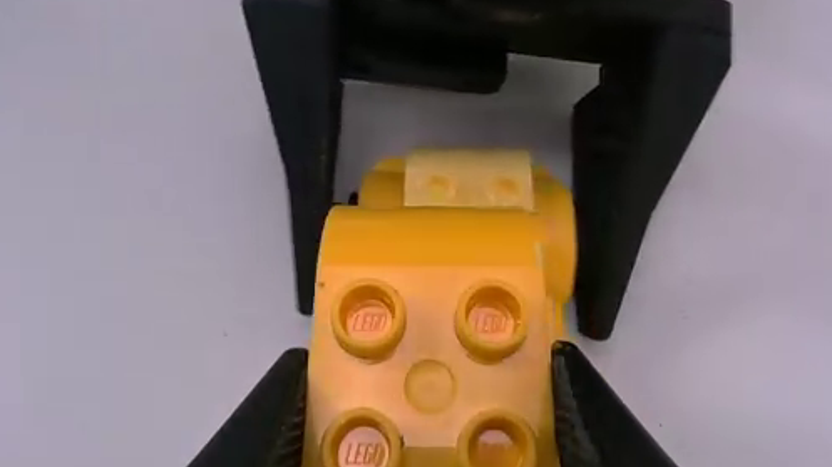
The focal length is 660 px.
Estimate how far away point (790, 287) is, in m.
0.19
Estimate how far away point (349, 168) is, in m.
0.21
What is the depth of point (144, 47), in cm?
23.4
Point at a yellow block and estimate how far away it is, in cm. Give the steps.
Position in the image: (446, 273)
Endpoints: (312, 341), (549, 350)
Size in the image = sqrt((549 - 312)**2 + (350 - 341)**2) = 237 px
True size ~ 3.3 cm
Distance = focal length * true size / size in the image = 660 * 3.3 / 237 = 9.2 cm
